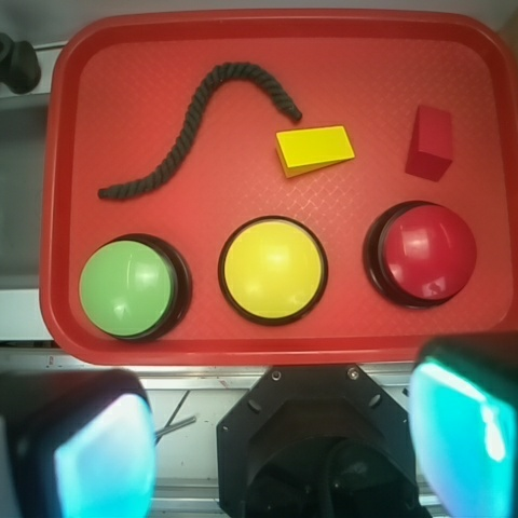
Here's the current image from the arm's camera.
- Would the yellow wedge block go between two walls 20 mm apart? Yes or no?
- no
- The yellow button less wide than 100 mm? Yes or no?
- yes
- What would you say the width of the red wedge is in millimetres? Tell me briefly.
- Somewhere near 33 mm.
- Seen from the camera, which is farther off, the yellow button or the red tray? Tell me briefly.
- That's the red tray.
